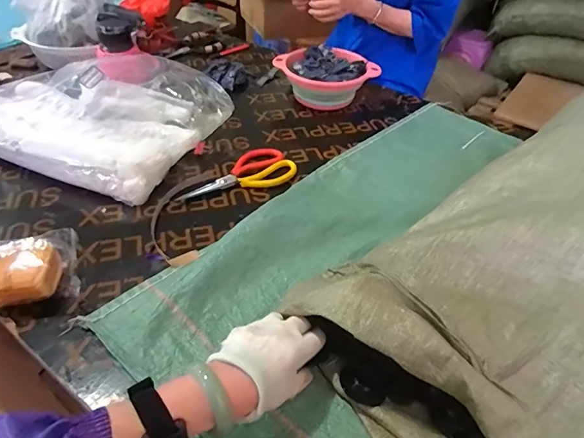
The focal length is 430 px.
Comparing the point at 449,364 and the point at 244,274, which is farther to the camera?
the point at 244,274

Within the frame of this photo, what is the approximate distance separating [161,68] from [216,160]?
0.779 feet

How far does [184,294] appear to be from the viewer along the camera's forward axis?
524 millimetres

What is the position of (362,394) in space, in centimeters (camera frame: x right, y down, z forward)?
(7.3, 18.2, 44.2)

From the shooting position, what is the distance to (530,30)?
87.72 inches

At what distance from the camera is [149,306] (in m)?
0.515

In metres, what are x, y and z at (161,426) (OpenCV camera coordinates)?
(-0.105, 0.167, 0.341)

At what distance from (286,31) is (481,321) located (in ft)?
4.697

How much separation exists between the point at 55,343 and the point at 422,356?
0.400m

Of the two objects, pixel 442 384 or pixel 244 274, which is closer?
pixel 442 384

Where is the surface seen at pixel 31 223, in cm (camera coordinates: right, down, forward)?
(-38.5, 0.7, 62.5)

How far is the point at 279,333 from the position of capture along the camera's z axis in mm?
419

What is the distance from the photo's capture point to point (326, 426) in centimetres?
43.0

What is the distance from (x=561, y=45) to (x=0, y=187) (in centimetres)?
246.4

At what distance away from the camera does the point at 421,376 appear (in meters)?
0.390

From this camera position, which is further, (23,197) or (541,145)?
(23,197)

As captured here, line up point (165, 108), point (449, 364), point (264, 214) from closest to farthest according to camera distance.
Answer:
1. point (449, 364)
2. point (264, 214)
3. point (165, 108)

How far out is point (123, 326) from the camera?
49.9 centimetres

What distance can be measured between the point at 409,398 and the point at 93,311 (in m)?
0.379

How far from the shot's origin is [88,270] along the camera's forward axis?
568 mm

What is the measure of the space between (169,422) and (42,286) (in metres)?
0.267

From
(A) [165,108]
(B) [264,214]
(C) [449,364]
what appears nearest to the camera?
(C) [449,364]

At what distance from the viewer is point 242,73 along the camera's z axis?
0.996 metres
